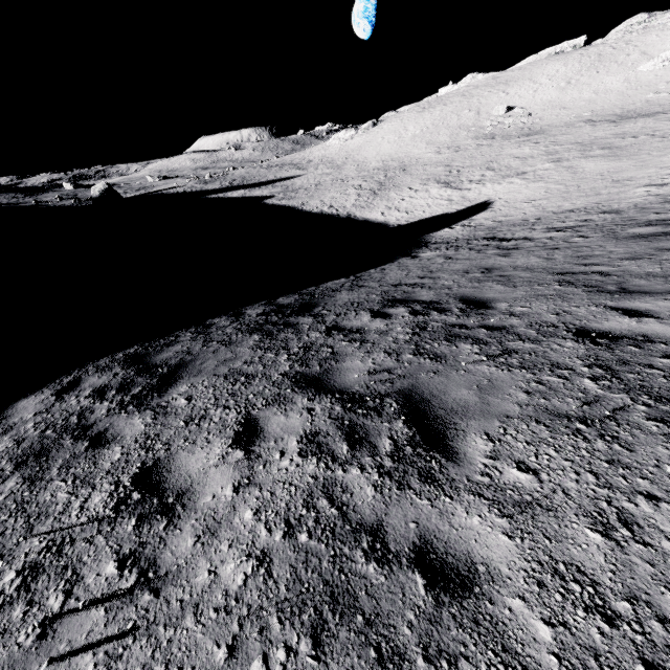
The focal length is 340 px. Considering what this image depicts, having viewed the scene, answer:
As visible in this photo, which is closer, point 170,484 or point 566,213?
point 170,484

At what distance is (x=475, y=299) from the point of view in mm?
7012

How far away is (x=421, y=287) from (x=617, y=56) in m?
73.8

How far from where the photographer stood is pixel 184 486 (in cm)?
320

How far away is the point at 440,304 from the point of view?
7.14m

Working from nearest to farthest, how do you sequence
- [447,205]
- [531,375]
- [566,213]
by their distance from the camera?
[531,375], [566,213], [447,205]

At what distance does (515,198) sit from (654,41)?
52963mm

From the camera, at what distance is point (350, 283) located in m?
12.0

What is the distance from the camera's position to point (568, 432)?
117 inches

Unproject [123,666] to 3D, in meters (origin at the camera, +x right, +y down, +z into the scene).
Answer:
(-1.25, 1.95, 1.97)

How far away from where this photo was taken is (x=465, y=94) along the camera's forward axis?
6562 centimetres

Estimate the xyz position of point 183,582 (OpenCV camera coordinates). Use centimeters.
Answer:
(-106, 174, 236)

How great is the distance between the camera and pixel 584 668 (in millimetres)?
1678

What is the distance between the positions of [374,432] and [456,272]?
27.5ft

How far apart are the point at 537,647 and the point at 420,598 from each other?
2.04 feet

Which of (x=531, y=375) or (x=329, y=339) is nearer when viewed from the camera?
(x=531, y=375)

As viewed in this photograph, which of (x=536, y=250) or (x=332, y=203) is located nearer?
(x=536, y=250)

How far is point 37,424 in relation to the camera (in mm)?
4758

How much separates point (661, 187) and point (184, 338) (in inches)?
984

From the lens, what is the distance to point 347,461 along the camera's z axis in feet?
10.3

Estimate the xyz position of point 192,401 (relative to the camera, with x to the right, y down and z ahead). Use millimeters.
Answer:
(-1981, 922, 4645)

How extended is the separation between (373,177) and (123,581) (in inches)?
2091

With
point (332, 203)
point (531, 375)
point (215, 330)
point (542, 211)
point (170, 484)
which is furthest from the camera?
point (332, 203)
